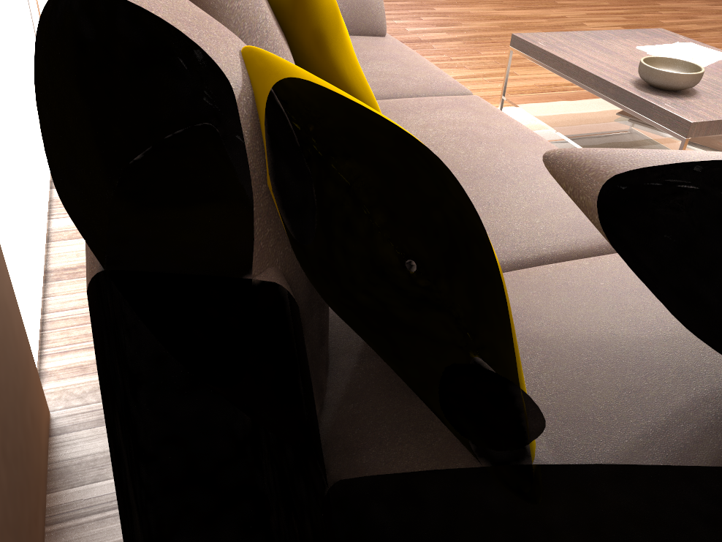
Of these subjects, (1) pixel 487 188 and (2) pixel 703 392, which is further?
(1) pixel 487 188

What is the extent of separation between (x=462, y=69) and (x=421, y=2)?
2.10 m

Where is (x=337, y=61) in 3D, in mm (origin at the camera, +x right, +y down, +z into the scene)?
(-61, -560, 1729)

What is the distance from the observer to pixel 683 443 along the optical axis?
897 millimetres

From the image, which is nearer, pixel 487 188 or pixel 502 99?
pixel 487 188

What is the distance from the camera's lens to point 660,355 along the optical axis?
1048 millimetres

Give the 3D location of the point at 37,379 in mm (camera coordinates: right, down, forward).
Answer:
(-772, 258, 1550)

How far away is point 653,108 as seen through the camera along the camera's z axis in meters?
2.21

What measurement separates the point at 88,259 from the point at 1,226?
869mm

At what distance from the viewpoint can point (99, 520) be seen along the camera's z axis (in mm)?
1402

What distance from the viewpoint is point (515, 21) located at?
565 centimetres

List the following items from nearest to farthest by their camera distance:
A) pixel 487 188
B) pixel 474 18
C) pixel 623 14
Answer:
pixel 487 188 < pixel 474 18 < pixel 623 14

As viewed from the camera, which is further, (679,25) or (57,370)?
(679,25)

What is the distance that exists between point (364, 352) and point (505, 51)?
4258 millimetres

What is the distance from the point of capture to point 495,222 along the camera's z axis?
1.44 metres

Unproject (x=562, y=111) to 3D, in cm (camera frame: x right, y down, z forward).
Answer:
(92, -73, 296)

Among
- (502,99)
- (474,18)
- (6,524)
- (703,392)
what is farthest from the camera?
(474,18)

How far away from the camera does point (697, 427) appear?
0.92 m

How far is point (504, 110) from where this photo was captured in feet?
12.2

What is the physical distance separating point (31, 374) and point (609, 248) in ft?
4.37

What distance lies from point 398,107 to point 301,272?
1.19 m

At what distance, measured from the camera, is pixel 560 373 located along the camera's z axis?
1.01 metres

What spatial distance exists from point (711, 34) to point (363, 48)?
14.9ft
